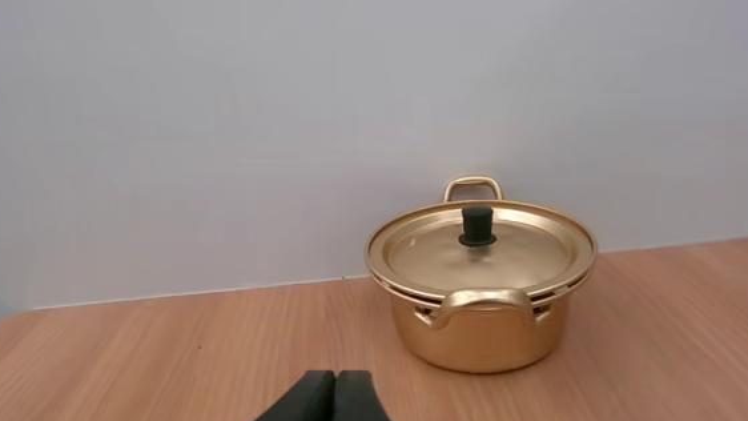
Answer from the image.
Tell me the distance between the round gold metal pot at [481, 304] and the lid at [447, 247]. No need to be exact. 3in
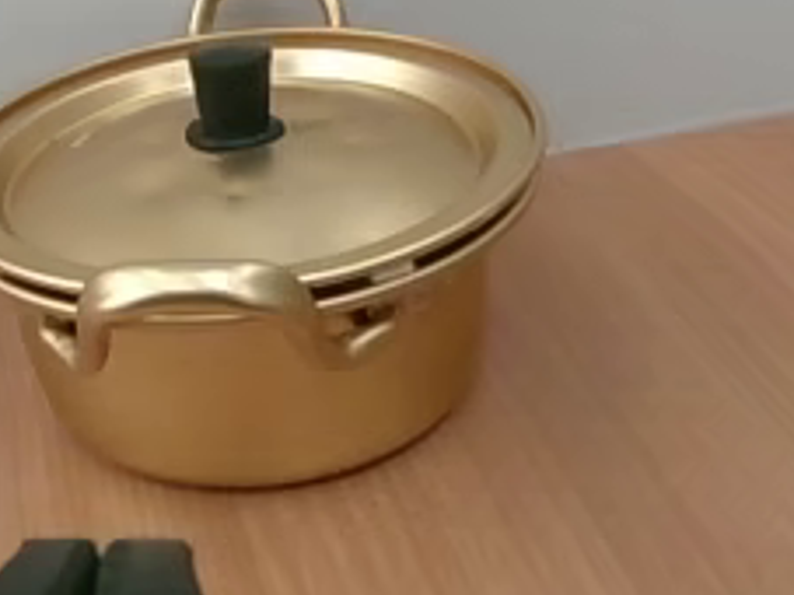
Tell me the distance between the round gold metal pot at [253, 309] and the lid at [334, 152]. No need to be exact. 3in
